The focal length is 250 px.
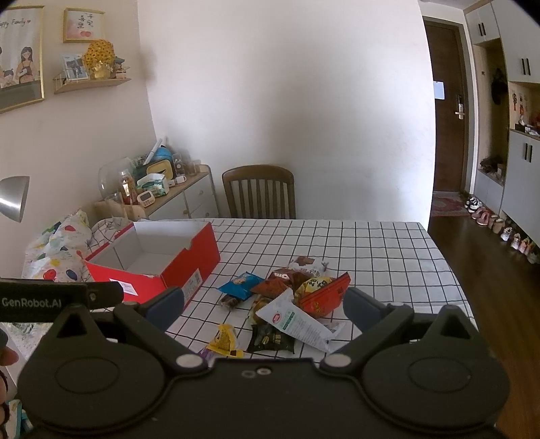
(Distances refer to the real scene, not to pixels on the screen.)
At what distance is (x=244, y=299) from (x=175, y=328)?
0.479ft

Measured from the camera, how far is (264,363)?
5.7 cm

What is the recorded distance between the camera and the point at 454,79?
1792mm

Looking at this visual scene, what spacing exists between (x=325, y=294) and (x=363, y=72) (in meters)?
1.09

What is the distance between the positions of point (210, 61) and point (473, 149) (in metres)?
2.78

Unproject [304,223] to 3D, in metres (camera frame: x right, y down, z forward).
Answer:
(0.112, -0.021, 0.724)

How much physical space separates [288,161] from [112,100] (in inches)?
40.29

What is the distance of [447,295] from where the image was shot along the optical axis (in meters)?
0.38

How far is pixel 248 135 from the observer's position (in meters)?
1.27

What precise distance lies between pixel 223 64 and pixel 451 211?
2.44m

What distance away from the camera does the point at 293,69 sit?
3.410ft

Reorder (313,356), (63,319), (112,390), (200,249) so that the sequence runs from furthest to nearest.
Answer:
(200,249), (313,356), (63,319), (112,390)

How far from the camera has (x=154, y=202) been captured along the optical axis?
1.03 meters

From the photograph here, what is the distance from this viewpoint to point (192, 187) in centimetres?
125.4

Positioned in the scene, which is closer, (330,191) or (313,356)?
(313,356)

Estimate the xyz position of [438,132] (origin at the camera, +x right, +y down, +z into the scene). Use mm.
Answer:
(1926, -1094, 2155)

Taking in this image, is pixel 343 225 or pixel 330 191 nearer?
pixel 343 225

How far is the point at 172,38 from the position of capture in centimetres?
105.8

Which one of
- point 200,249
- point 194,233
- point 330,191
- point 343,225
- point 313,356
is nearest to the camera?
point 313,356

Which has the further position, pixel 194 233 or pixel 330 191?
pixel 330 191

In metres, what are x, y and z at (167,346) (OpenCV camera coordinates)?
(-0.028, 0.032, 0.061)

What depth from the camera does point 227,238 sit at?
0.71m

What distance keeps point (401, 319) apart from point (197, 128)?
145.6 cm
